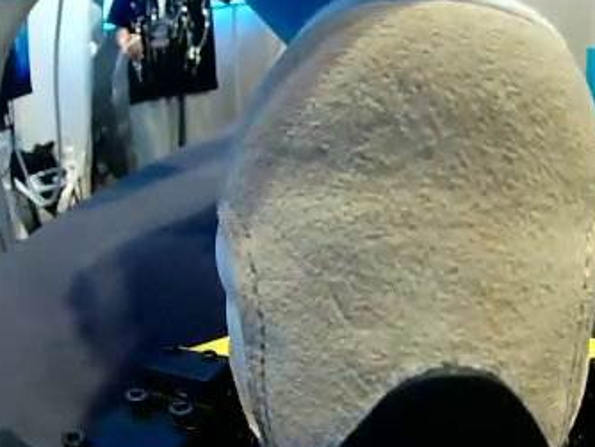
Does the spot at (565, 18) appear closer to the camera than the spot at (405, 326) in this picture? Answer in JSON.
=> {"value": false}
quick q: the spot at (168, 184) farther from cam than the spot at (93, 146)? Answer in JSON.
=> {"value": false}
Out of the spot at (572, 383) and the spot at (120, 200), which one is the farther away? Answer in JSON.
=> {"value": "spot at (120, 200)"}
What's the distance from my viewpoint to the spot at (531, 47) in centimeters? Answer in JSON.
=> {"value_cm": 4.3}
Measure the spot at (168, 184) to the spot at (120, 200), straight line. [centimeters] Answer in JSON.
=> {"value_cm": 5.6}
